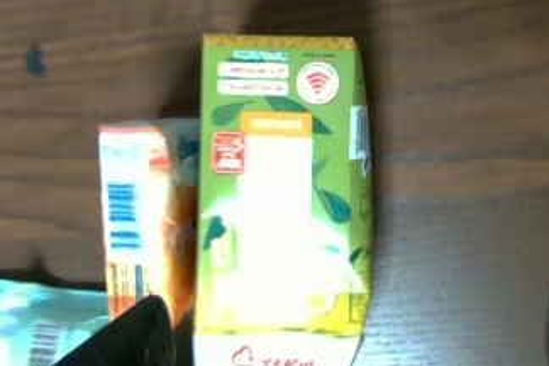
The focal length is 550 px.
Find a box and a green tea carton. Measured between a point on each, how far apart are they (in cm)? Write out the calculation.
Box: at (146, 148), depth ≈ 18.9 cm
Green tea carton: at (287, 153), depth ≈ 19.5 cm
Difference across the image ≈ 4.8 cm
Depth difference = 19.5 − 18.9 = 0.6 cm
Total distance = √(difference across the image² + depth difference²) = √(4.8² + 0.6²) = 4.8 cm
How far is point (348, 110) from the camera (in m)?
0.19
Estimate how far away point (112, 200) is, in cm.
19.3
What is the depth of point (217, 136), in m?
0.20
